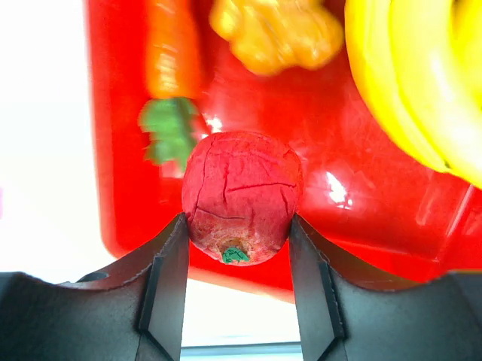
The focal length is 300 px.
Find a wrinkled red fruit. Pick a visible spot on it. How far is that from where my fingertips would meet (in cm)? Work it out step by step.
Where the fingertips would meet: at (240, 222), depth ≈ 14.9 cm
Wrinkled red fruit: at (241, 189), depth ≈ 12.3 cm
Ahead = object depth − fingertip depth = 12.3 − 14.9 = -2.6 cm
Right of the fingertips ≈ 0.1 cm
Down from the fingertips ≈ -1.7 cm
Total distance = √(ahead² + right² + down²) = √((-2.6)² + 0.1² + (-1.7)²) = 3.1 cm
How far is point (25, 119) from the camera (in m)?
0.292
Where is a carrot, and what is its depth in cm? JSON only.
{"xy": [174, 61], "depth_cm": 19.6}
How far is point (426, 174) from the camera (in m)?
0.229
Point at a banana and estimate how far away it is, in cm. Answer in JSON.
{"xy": [414, 83], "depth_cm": 15.2}
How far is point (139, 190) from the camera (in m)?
0.241
